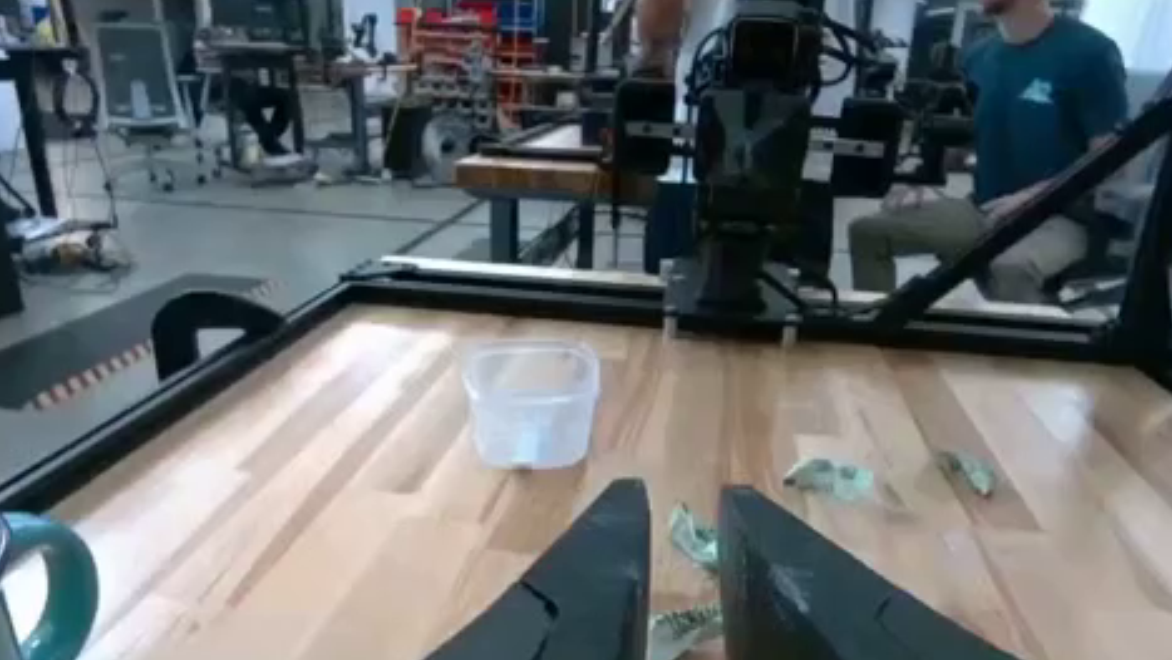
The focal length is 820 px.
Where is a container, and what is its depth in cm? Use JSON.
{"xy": [558, 365], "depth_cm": 57.3}
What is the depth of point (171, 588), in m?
0.379
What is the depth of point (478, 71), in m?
4.503
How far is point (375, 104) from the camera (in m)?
4.957
